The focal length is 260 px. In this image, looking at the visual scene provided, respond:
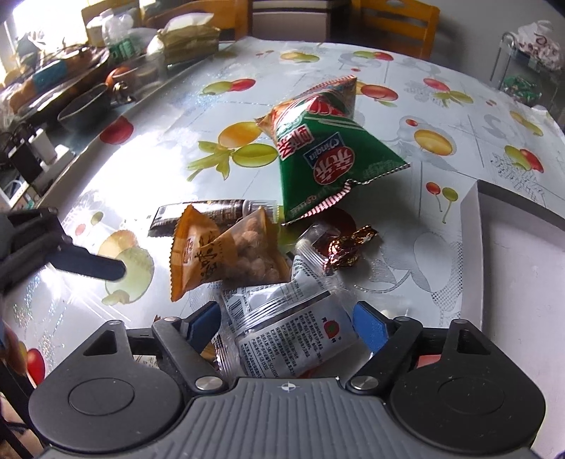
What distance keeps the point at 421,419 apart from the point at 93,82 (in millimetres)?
774

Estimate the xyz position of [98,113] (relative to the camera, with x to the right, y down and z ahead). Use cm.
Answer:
(-37.0, -25.2, 37.0)

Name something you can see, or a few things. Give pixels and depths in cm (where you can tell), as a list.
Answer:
- foil candy (350,247): 19.6 cm
- white box (511,261): 18.5 cm
- dark chocolate bar (208,211)
- orange nut pouch (219,250): 16.4 cm
- clear white-label packet (293,332)
- green chip bag (328,148): 19.7 cm

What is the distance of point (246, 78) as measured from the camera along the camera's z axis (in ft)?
1.32

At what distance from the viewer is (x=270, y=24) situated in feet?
2.91

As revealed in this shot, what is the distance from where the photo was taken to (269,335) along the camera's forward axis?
0.12m

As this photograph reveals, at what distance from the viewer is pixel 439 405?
4.2 cm

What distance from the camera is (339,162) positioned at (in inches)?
7.91

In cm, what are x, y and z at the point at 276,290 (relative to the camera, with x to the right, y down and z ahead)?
(-0.6, 2.3, 12.7)

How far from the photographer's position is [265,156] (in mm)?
277

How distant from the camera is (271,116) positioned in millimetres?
226

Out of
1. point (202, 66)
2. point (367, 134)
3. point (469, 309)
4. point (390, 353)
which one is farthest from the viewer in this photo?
point (202, 66)

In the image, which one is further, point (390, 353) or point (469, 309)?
point (469, 309)

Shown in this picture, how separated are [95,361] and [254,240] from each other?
0.14m

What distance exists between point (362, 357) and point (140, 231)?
0.745ft

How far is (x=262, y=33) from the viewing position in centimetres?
93.7

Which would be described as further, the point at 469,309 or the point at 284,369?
the point at 469,309

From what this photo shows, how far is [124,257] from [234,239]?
131 mm
